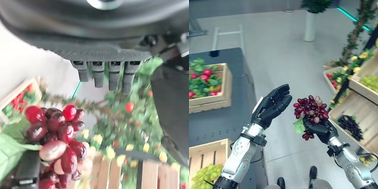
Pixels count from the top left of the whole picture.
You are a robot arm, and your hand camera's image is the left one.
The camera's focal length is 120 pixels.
I'm wondering how far the spot at [9, 91] is from the spot at [180, 127].
Options: 267.4 cm | 62.8 cm | 30.4 cm | 129.6 cm
129.6 cm
Length of the straight line joining the spot at [124, 49] and the spot at [179, 97]?
Options: 4.1 cm | 1.9 cm | 8.6 cm | 0.9 cm
4.1 cm
Of the spot at [9, 91] and the spot at [179, 97], is the latter farther from the camera?
Options: Yes | No
No
What's the depth to the spot at [5, 144]?
Options: 22.0 cm | 13.6 cm
13.6 cm
how far apart the spot at [140, 40] and the spot at [164, 106]
Options: 4.6 cm | 8.5 cm
4.6 cm
Looking at this photo, what's the depth of the spot at [140, 40]?
Options: 20.8 cm | 10.9 cm | 5.7 cm | 3.0 cm
5.7 cm
Is the spot at [124, 49] in excess of 10 cm from the lens?
Options: Yes | No
No
